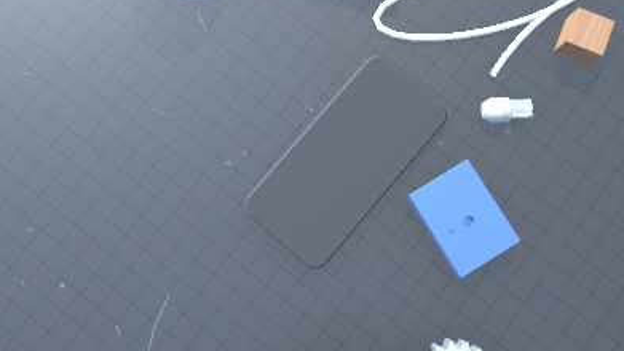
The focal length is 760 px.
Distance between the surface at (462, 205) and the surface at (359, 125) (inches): 3.3
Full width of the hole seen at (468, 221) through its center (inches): 0.3
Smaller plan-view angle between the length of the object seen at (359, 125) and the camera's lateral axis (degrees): 49
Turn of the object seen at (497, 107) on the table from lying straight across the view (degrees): 3
